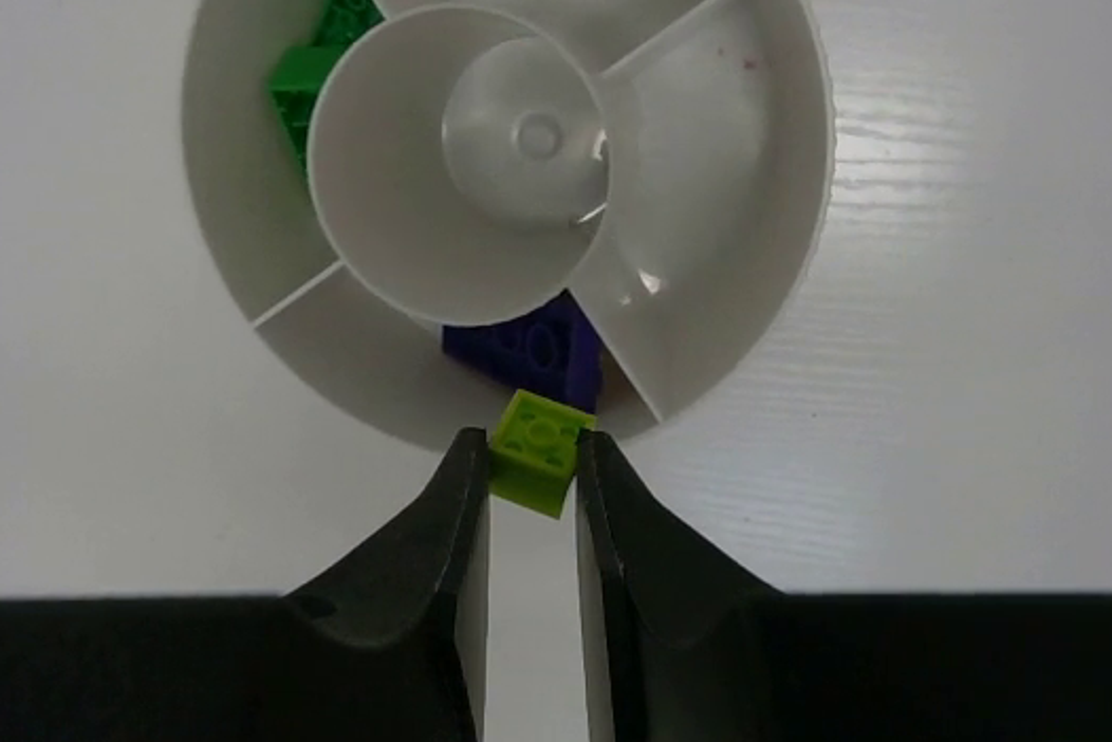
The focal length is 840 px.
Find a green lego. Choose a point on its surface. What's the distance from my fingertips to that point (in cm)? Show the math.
Where the fingertips would meet: pixel (534, 444), depth ≈ 14.9 cm
Green lego: pixel (531, 451), depth ≈ 15.4 cm
Forward = object depth - fingertip depth = 15.4 - 14.9 = 0.5 cm
Right of the fingertips ≈ -0.1 cm
Down from the fingertips ≈ 0.2 cm
Total distance = √(forward² + right² + down²) = √(0.5² + (-0.1)² + 0.2²) = 0.5 cm
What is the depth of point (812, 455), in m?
0.290
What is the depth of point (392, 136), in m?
0.202
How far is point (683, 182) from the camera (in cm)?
24.8
